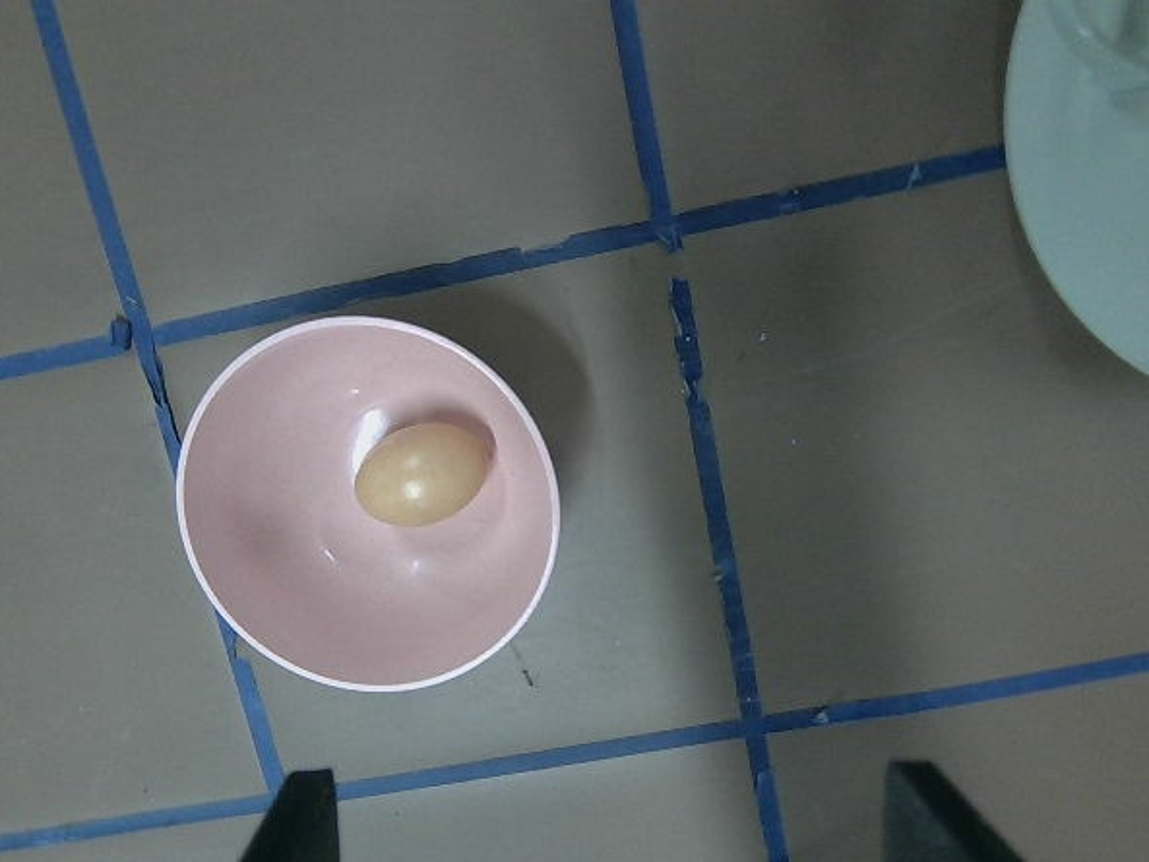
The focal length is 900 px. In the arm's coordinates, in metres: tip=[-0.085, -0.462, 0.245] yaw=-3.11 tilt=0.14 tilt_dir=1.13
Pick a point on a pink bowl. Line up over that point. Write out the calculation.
Pink bowl: at (359, 601)
Where the gripper would land: (596, 467)
Gap right in the picture ≈ -0.106 m
Gap up in the picture ≈ -0.054 m
Picture right, in the arm's axes = (cos(yaw), sin(yaw)) = (cos(-3.11), sin(-3.11)) = (-1.000, -0.032)
Picture up, in the arm's axes = (-sin(yaw), cos(yaw)) = (0.032, -1.000)
Move = gap right × picture right + gap up × picture up = -0.106 × (-1.000, -0.032) + (-0.054) × (0.032, -1.000) = (0.104, 0.057) m
Target = tip + move = (-0.085, -0.462) + (0.104, 0.057) = (0.019, -0.405) m
Distance to move = √(0.104² + 0.057²) = 0.119 m
Lined up to begin with (within 0.02 m)? 0.119 ≥ 0.02, so no
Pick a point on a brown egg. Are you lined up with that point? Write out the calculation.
Brown egg: at (427, 469)
Where the gripper would land: (596, 467)
Gap right in the picture ≈ -0.071 m
Gap up in the picture ≈ 0.008 m
Picture right, in the arm's axes = (cos(yaw), sin(yaw)) = (cos(-3.11), sin(-3.11)) = (-1.000, -0.032)
Picture up, in the arm's axes = (-sin(yaw), cos(yaw)) = (0.032, -1.000)
Move = gap right × picture right + gap up × picture up = -0.071 × (-1.000, -0.032) + 0.008 × (0.032, -1.000) = (0.071, -0.006) m
Target = tip + move = (-0.085, -0.462) + (0.071, -0.006) = (-0.014, -0.468) m
Distance to move = √(0.071² + (-0.006)²) = 0.071 m
Lined up (within 0.02 m)? 0.071 ≥ 0.02, so no
